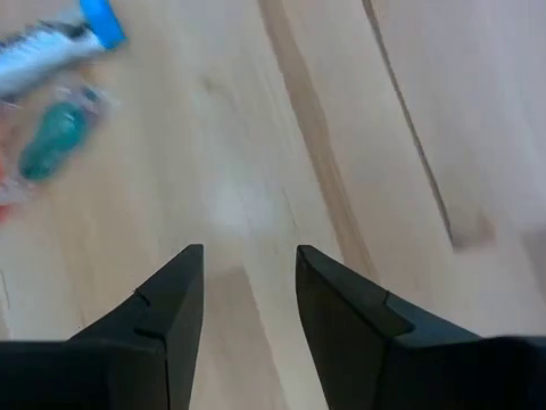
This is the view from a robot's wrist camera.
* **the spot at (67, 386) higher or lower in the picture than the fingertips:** lower
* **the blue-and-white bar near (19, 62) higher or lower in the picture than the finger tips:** higher
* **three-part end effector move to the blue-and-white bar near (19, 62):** left by 11.0 cm, up by 5.7 cm, forward by 9.6 cm
